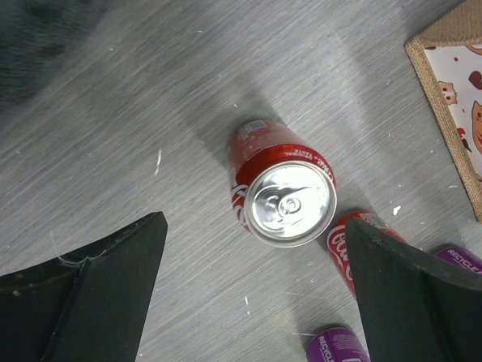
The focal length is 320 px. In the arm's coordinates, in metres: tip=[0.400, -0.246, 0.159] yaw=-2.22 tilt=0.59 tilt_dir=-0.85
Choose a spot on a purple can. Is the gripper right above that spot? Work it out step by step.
Purple can: at (335, 354)
Going straight down, the gripper lands at: (247, 197)
Offset right in the picture: about 0.103 m
Offset up in the picture: about -0.210 m
Picture right, in the arm's axes = (cos(yaw), sin(yaw)) = (cos(-2.22), sin(-2.22)) = (-0.605, -0.797)
Picture up, in the arm's axes = (-sin(yaw), cos(yaw)) = (0.797, -0.605)
Move = offset right * picture right + offset up * picture up = 0.103 * (-0.605, -0.797) + (-0.210) * (0.797, -0.605) = (-0.230, 0.045) m
Target = tip + move = (0.400, -0.246) + (-0.230, 0.045) = (0.170, -0.201) m
Distance to move = sqrt((-0.230)^2 + 0.045^2) = 0.234 m
Lined up (within 0.02 m)? 0.234 >= 0.02, so no
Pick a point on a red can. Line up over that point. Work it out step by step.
Red can: at (337, 248)
Going straight down, the gripper lands at: (247, 197)
Offset right in the picture: about 0.093 m
Offset up in the picture: about -0.084 m
Picture right, in the arm's axes = (cos(yaw), sin(yaw)) = (cos(-2.22), sin(-2.22)) = (-0.605, -0.797)
Picture up, in the arm's axes = (-sin(yaw), cos(yaw)) = (0.797, -0.605)
Move = offset right * picture right + offset up * picture up = 0.093 * (-0.605, -0.797) + (-0.084) * (0.797, -0.605) = (-0.123, -0.023) m
Target = tip + move = (0.400, -0.246) + (-0.123, -0.023) = (0.277, -0.269) m
Distance to move = sqrt((-0.123)^2 + (-0.023)^2) = 0.125 m
Already lined up (within 0.02 m)? 0.125 >= 0.02, so no
